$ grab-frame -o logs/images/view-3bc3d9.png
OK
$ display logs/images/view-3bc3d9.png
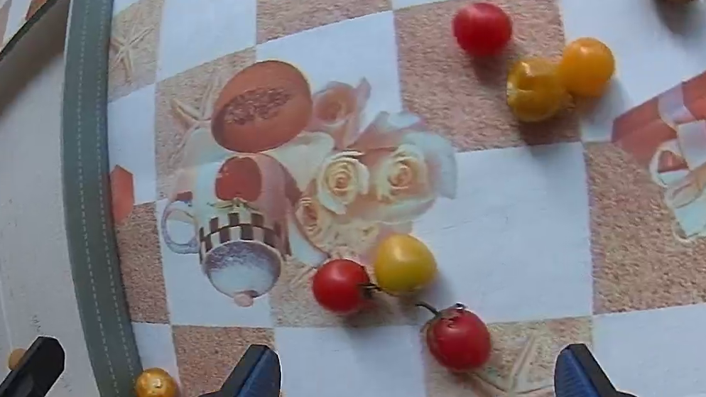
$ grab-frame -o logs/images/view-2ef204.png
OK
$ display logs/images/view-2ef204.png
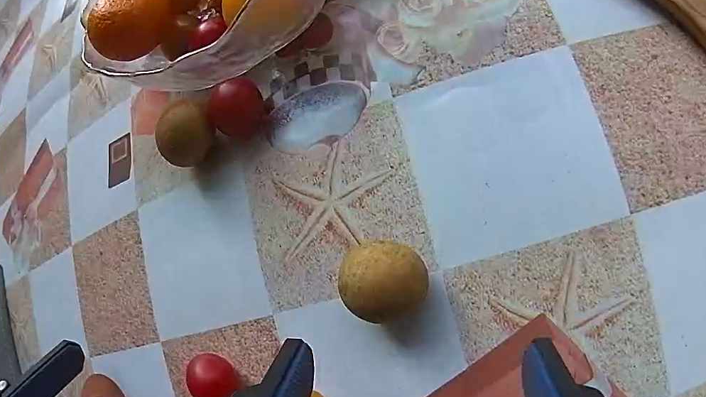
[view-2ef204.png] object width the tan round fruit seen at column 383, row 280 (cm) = 2.8
